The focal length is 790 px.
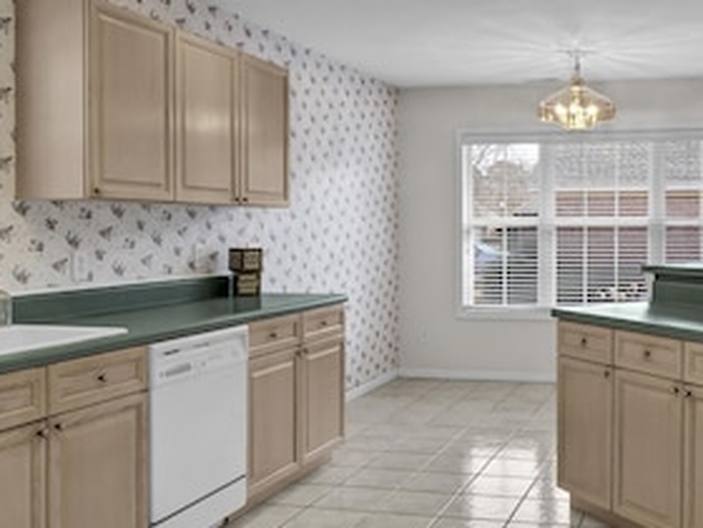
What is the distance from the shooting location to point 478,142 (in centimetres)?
669

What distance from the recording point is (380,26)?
4865 millimetres

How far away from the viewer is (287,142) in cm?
477

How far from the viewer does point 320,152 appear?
18.9 ft

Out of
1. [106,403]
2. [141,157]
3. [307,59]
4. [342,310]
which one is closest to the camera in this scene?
[106,403]

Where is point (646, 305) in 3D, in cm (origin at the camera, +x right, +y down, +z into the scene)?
(142, 20, 363)

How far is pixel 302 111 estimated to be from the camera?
557 centimetres

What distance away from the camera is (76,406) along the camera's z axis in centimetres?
289

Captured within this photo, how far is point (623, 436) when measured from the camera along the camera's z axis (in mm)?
3212

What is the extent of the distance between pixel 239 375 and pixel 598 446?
1603 millimetres

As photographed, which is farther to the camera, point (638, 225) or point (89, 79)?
point (638, 225)

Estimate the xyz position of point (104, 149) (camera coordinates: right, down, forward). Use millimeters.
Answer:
(-947, -465, 3460)

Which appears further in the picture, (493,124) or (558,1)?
(493,124)

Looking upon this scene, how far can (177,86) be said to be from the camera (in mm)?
3829

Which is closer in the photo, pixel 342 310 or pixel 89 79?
pixel 89 79

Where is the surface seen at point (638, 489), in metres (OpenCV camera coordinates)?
(1.17, 0.92, 3.11)

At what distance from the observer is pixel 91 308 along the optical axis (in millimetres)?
3842

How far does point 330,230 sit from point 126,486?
10.1ft

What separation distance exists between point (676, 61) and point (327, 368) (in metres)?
3.33

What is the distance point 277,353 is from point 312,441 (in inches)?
23.4

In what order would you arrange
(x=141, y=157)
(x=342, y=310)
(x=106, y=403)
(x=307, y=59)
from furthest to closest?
(x=307, y=59)
(x=342, y=310)
(x=141, y=157)
(x=106, y=403)

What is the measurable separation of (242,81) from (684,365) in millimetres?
2663

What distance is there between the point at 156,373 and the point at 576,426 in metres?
1.78
